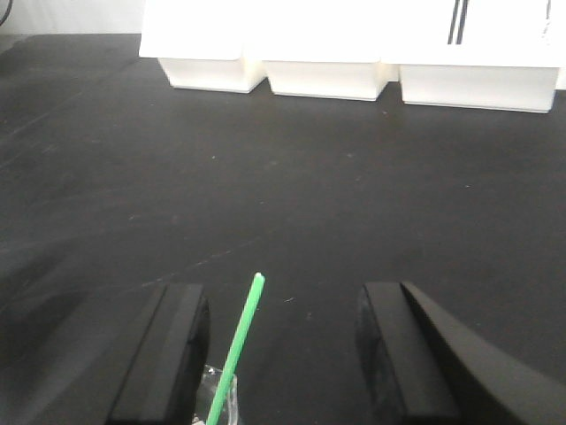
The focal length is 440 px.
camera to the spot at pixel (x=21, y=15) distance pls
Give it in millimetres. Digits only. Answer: 979
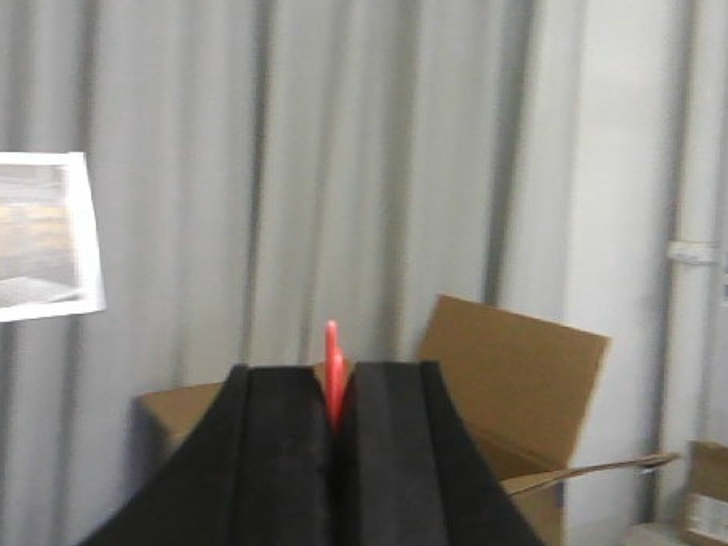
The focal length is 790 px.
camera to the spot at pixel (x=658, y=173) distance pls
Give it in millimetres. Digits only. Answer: 1873
